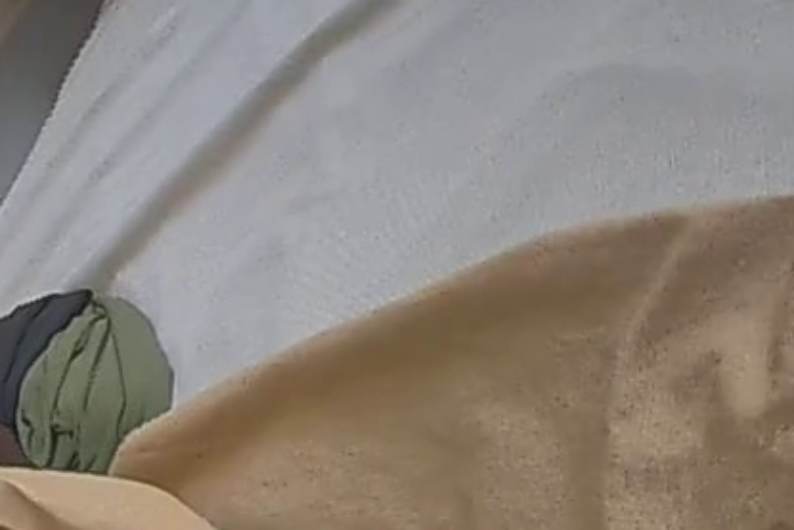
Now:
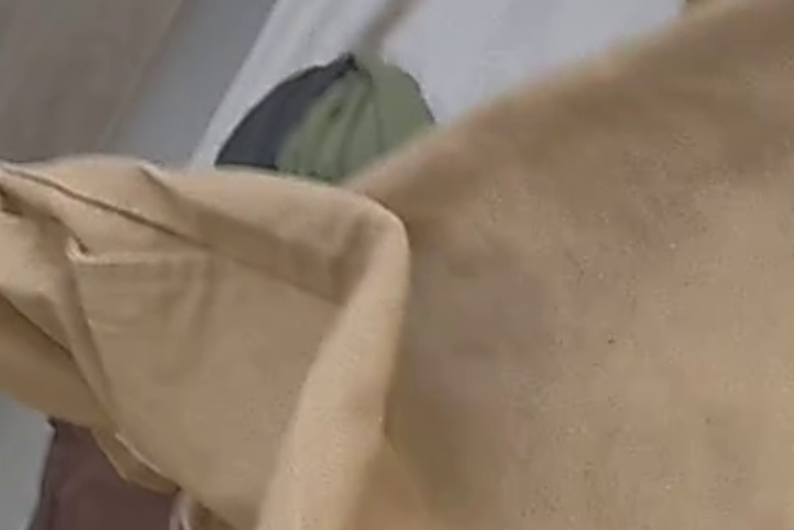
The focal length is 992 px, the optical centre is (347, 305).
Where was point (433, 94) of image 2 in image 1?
[167, 340]
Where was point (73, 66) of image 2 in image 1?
out of view
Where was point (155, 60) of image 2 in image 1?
out of view
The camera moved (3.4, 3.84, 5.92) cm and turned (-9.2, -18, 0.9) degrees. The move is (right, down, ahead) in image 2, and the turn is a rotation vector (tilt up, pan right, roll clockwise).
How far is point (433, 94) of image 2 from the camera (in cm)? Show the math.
Match in image 1: (167, 340)
Lens distortion: small
Corrected for the turn = (167, 340) rotated by (9.2, 18, -0.9) degrees = (481, 179)
Parallax in y = 179 - 94 = 85 px
Pixels from centre = 179 - 305 = -126 px
Depth = (focal length × move down - pixels from centre × move ahead) / parallax = (992 × 3.84 - (-126) × 5.92) / 85 = (3809.28 - (-745.92)) / 85 = 4555.2 / 85 = 53.6 cm
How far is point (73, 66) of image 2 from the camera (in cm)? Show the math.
Match in image 1: out of view, so can't triangulate
Depth ≈ 105.6 cm
